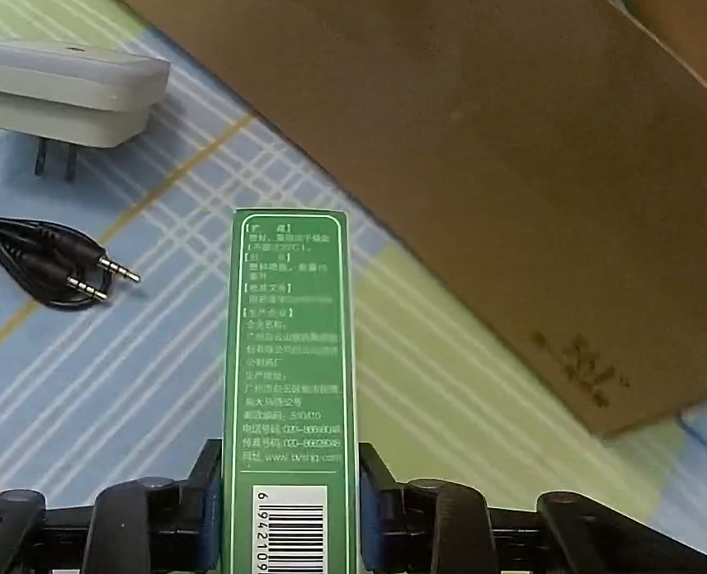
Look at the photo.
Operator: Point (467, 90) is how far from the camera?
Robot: 15.3 cm
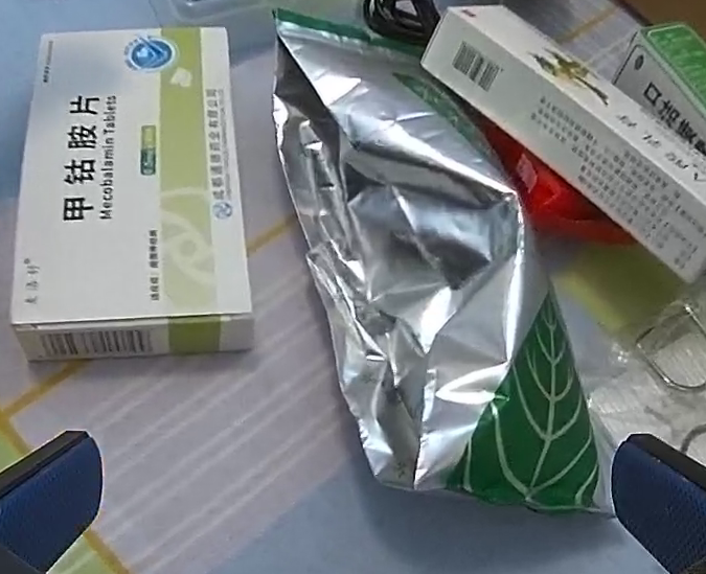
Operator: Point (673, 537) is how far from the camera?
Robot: 10.8 cm
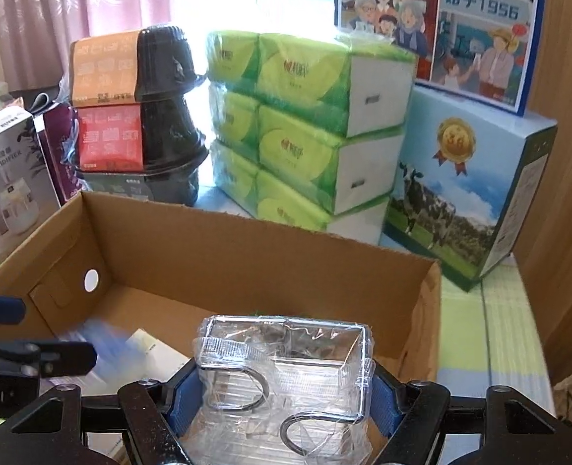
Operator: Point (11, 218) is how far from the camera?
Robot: 42.4 cm
